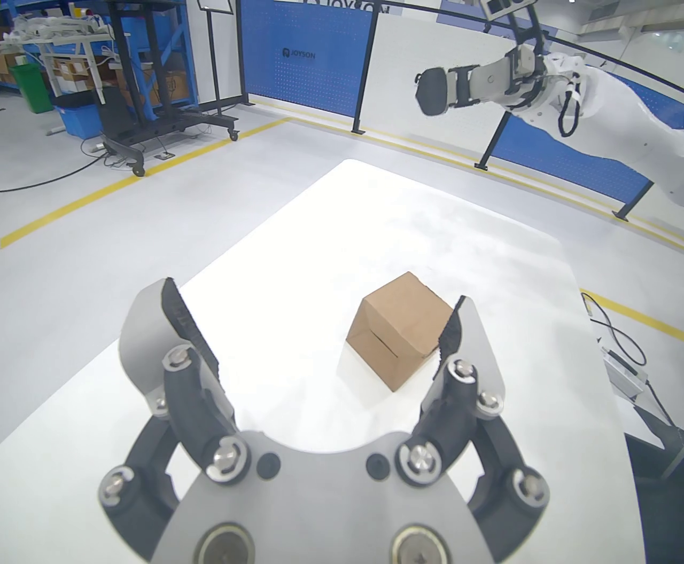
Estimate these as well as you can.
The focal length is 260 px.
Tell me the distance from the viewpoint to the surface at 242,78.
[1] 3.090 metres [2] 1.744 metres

[1] 3.090 metres

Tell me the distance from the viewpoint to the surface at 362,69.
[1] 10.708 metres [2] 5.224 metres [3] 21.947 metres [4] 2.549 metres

[4] 2.549 metres

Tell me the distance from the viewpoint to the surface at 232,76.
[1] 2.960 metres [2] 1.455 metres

[1] 2.960 metres

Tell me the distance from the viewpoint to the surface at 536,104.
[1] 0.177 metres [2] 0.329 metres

[2] 0.329 metres

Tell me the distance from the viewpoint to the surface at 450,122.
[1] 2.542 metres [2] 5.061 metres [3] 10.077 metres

[1] 2.542 metres

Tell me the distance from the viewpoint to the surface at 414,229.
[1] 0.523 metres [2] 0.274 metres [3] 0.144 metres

[1] 0.523 metres

